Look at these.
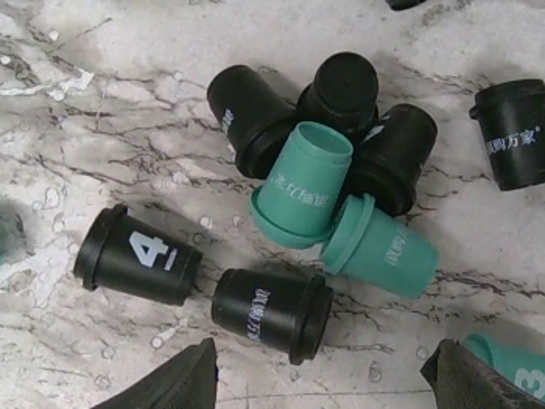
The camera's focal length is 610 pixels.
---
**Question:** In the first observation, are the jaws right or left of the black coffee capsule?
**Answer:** right

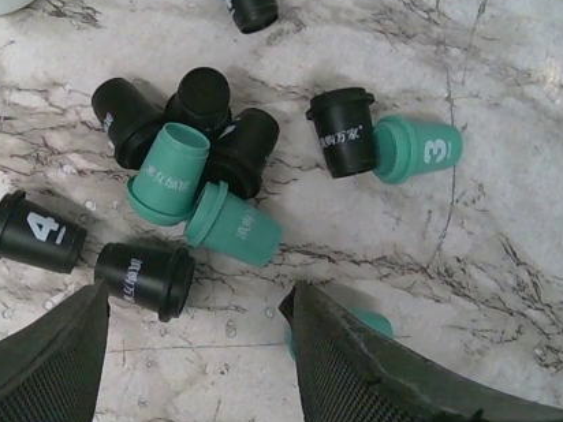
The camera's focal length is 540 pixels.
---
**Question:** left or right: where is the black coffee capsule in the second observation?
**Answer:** left

